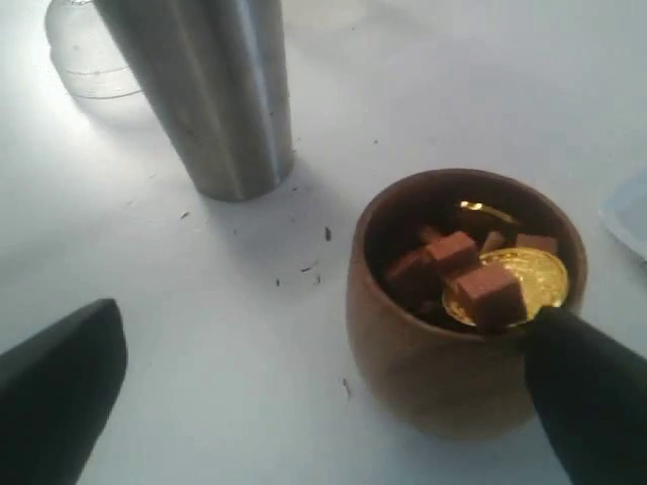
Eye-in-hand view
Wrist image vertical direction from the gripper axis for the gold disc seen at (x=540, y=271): up
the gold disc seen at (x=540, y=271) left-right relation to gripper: right
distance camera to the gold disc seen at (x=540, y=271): 5 inches
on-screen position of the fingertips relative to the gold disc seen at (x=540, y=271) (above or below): below
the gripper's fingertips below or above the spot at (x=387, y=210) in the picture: below
